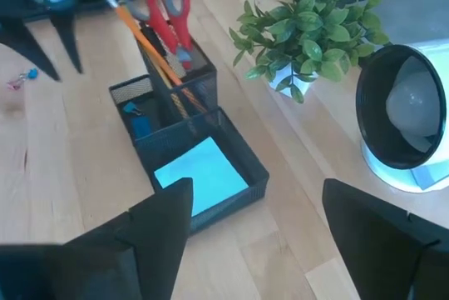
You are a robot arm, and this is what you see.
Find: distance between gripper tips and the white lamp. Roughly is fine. ~20 cm
